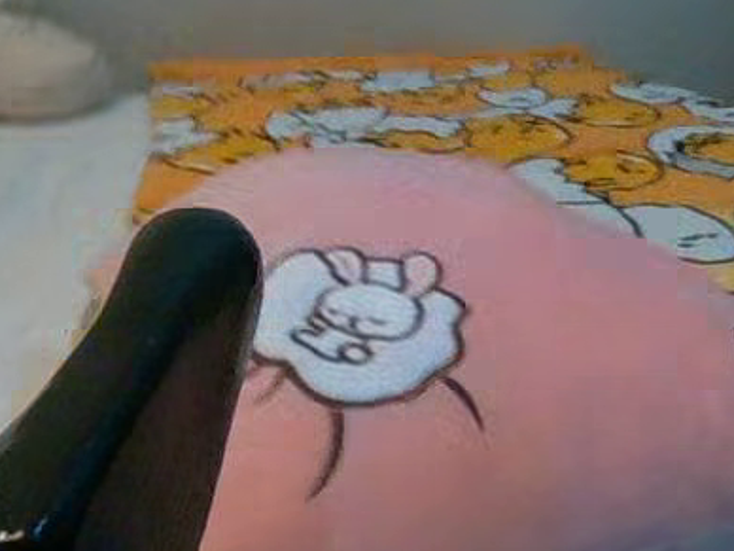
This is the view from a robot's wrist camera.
Prompt: Between pixel (443, 129) and the pillow at (551, 408), which is further from where the shot was taken? Use a full sentence.
Response: Between the pillow at (551, 408) and pixel (443, 129), the greater distance from the camera belongs to pixel (443, 129).

Prompt: Estimate the true distance between the pillow at (551, 408) and pixel (248, 275). Measure in metres. Use a full sentence.
Response: Taking depth into account, the pillow at (551, 408) and pixel (248, 275) are 0.145 meters apart.

Prompt: From where this photo was taken, how far away is pixel (600, 330) (metres)? Use a full sentence.
Response: Pixel (600, 330) is at a depth of 0.244 meters.

Prompt: Could you figure out which of pixel (248, 275) and pixel (341, 243) is farther away? Use a full sentence.
Response: As for pixel (248, 275) and pixel (341, 243), the farther away is pixel (341, 243).

Prompt: Check the photo: how much farther is pixel (540, 101) than pixel (271, 385) (metres)? Use a full sentence.
Response: Pixel (540, 101) is farther from the camera than pixel (271, 385) by 0.890 meters.

Prompt: What is the distance between pixel (540, 101) and pixel (341, 243), measured point to point (metres)? Use a full sentence.
Response: The segment joining pixel (540, 101) and pixel (341, 243) has a length of 0.902 meters.

Prompt: Is pixel (203, 114) out past 0.5 meters from the camera? True or false?
Response: true

